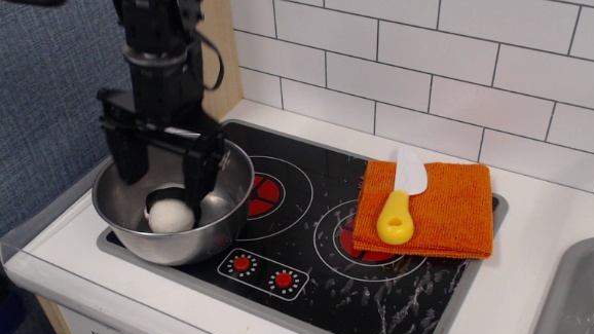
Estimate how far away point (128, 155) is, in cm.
45.8
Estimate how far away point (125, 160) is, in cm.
45.7
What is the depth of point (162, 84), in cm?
40.1
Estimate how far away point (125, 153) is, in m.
0.45
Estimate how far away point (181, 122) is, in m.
0.42
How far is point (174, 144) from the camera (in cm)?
43.7
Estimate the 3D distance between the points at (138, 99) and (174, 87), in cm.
2.7
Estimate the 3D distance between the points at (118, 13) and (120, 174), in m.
0.12
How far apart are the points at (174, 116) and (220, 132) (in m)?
0.04
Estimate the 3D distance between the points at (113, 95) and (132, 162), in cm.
5.1
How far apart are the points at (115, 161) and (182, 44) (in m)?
0.10
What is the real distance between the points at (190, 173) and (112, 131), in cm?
6.4
